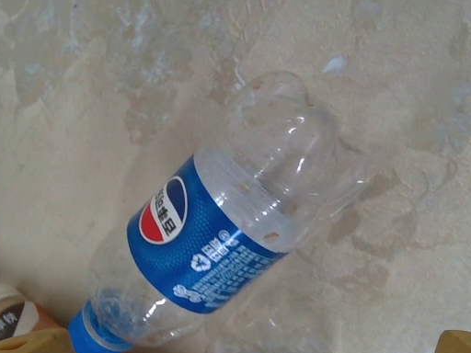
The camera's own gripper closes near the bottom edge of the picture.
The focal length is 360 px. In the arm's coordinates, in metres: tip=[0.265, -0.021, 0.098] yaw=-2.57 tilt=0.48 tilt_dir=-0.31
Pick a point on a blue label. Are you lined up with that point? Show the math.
Blue label: pixel (189, 249)
Going straight down, the gripper lands at: (311, 269)
Offset right in the image ~ -0.033 m
Offset up in the image ~ 0.019 m
Image right, in the arm's axes = (cos(yaw), sin(yaw)) = (cos(-2.57), sin(-2.57)) = (-0.841, -0.541)
Image up, in the arm's axes = (-sin(yaw), cos(yaw)) = (0.541, -0.841)
Move = offset right * image right + offset up * image up = -0.033 * (-0.841, -0.541) + 0.019 * (0.541, -0.841) = (0.038, 0.002) m
Target = tip + move = (0.265, -0.021) + (0.038, 0.002) = (0.303, -0.019) m
Distance to move = sqrt(0.038**2 + 0.002**2) = 0.038 m
Lined up (within 0.02 m)? 0.038 >= 0.02, so no
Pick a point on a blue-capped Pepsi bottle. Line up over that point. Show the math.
Blue-capped Pepsi bottle: pixel (251, 194)
Going straight down, the gripper lands at: (311, 269)
Offset right in the image ~ -0.012 m
Offset up in the image ~ 0.039 m
Image right, in the arm's axes = (cos(yaw), sin(yaw)) = (cos(-2.57), sin(-2.57)) = (-0.841, -0.541)
Image up, in the arm's axes = (-sin(yaw), cos(yaw)) = (0.541, -0.841)
Move = offset right * image right + offset up * image up = -0.012 * (-0.841, -0.541) + 0.039 * (0.541, -0.841) = (0.031, -0.026) m
Target = tip + move = (0.265, -0.021) + (0.031, -0.026) = (0.296, -0.047) m
Distance to move = sqrt(0.031**2 + (-0.026)**2) = 0.040 m
Already lined up (within 0.02 m)? 0.040 >= 0.02, so no
